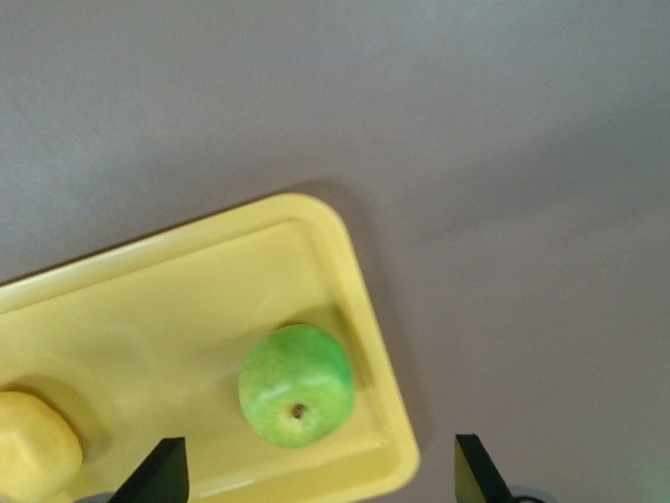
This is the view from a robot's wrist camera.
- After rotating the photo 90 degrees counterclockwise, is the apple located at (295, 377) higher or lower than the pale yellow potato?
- Higher.
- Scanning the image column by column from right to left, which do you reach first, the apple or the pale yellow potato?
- The apple.
